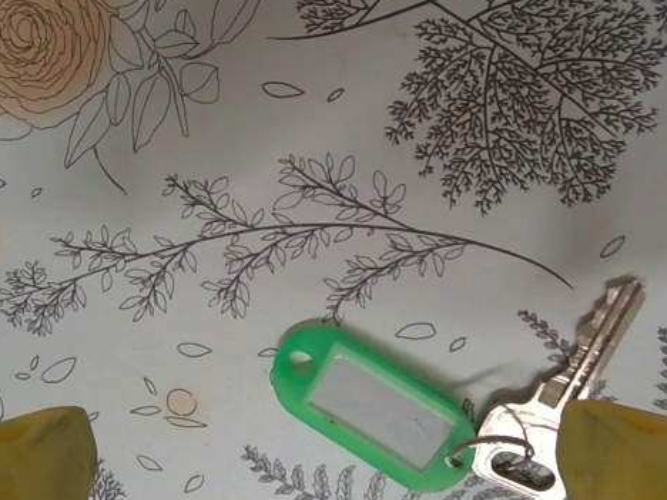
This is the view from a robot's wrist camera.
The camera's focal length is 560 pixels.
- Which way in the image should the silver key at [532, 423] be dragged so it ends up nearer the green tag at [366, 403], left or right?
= left
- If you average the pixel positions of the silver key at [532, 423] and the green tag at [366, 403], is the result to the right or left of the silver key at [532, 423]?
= left
